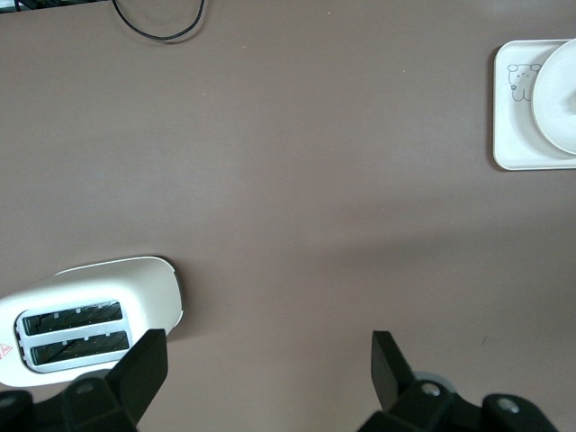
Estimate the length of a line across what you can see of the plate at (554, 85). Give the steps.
Physical size ~ 15.5 cm
Opposite edges: (553, 52), (553, 144)
Apparent size = 144 - 52 = 92 px
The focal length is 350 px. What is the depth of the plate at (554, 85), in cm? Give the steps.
Distance from the camera = focal length * physical size / apparent size = 350 * 15.5 / 92 = 59.0 cm
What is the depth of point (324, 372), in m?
0.640
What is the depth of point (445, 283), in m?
0.636
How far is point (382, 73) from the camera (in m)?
0.601
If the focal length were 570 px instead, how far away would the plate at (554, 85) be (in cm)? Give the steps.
Distance from the camera = focal length * physical size / apparent size = 570 * 15.5 / 92 = 96.0 cm
